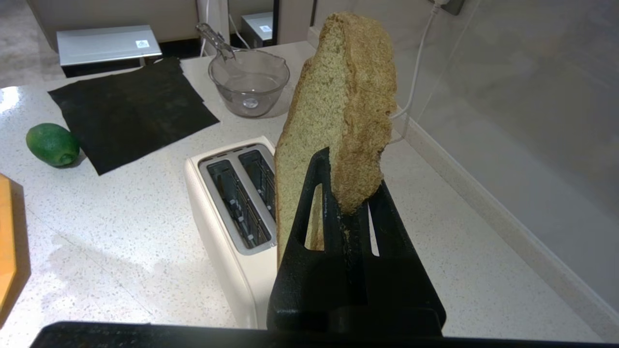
> Estimate the distance that separates the spot at pixel column 72, row 136 and the spot at pixel column 155, row 18. I need it in inches. Return JSON.
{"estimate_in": 63.2}
> how far apart the spot at pixel column 430, row 238 and the spot at pixel column 246, row 19
I need it in inches. Return JSON.
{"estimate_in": 79.3}
> What's the distance from my viewpoint to the spot at pixel column 430, row 238, in inches? Return JSON.
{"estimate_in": 22.1}
> For my depth test, please say which of the spot at pixel column 155, row 18 and the spot at pixel column 72, row 136 is the farther object. Return JSON.
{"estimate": "spot at pixel column 155, row 18"}
